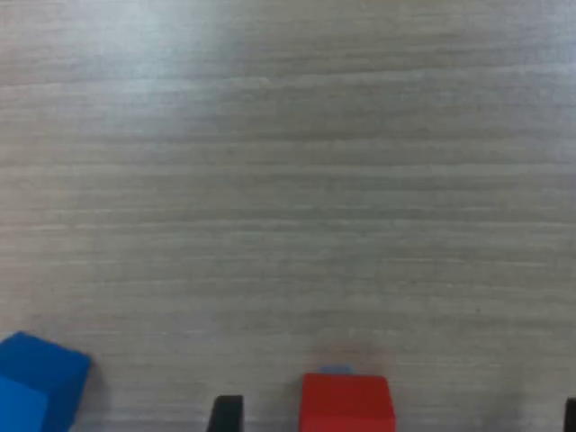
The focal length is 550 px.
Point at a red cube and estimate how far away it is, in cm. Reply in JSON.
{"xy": [347, 403], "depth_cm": 15.1}
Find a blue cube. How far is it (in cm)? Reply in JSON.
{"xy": [37, 382], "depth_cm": 15.3}
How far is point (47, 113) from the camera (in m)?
0.165
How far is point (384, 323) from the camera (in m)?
0.166
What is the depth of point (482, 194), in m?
0.159
